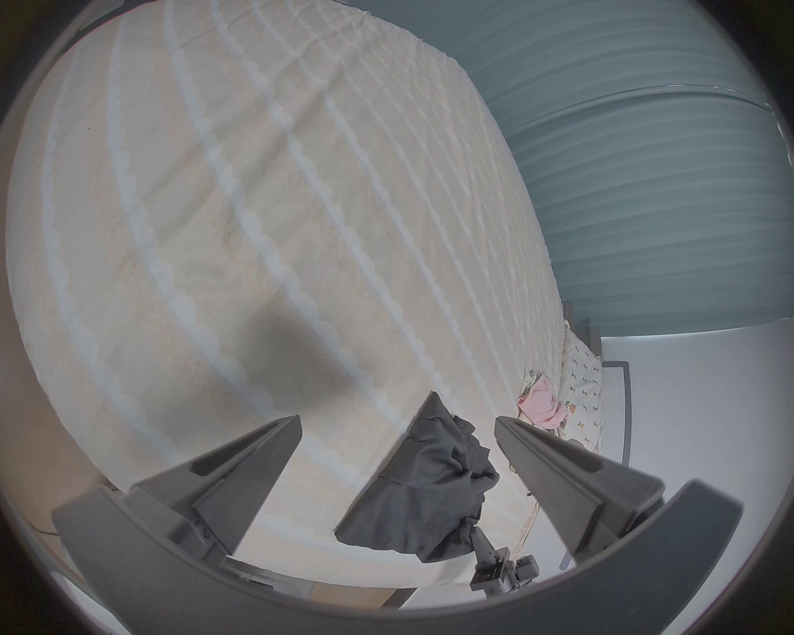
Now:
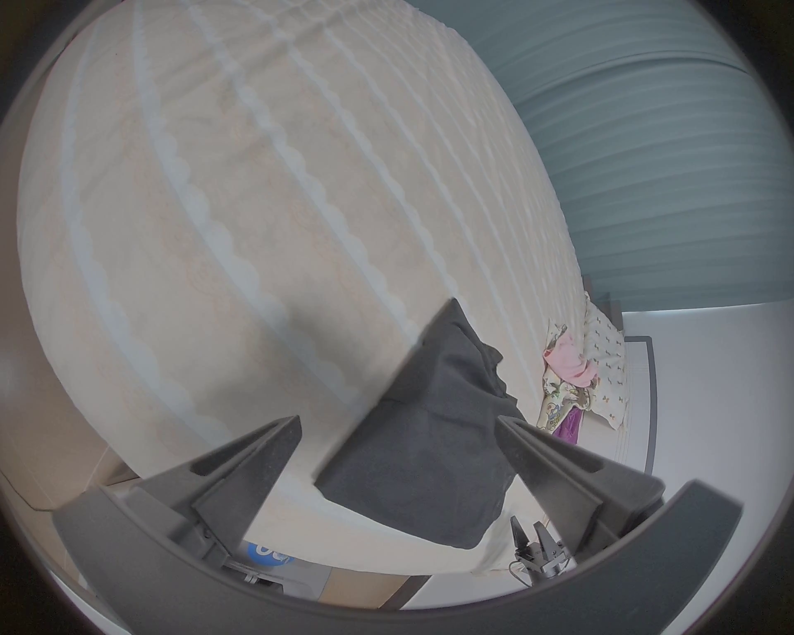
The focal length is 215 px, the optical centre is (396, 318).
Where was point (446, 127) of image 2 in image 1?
[443, 211]
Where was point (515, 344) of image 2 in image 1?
[491, 404]
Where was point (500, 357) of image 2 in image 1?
[474, 430]
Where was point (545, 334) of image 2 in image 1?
[520, 384]
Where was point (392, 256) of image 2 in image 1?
[391, 376]
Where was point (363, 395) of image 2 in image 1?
[371, 479]
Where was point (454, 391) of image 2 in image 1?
[435, 470]
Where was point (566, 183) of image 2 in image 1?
[552, 216]
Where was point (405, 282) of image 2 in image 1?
[401, 393]
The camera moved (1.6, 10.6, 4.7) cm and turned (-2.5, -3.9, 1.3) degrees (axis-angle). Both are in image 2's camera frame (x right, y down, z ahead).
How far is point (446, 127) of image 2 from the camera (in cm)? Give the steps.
Match in image 1: (443, 211)
Lens distortion: too large to triangulate
Depth ≈ 25.3 cm
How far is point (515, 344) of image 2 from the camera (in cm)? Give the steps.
Match in image 1: (491, 404)
Lens distortion: too large to triangulate
Depth ≈ 33.1 cm
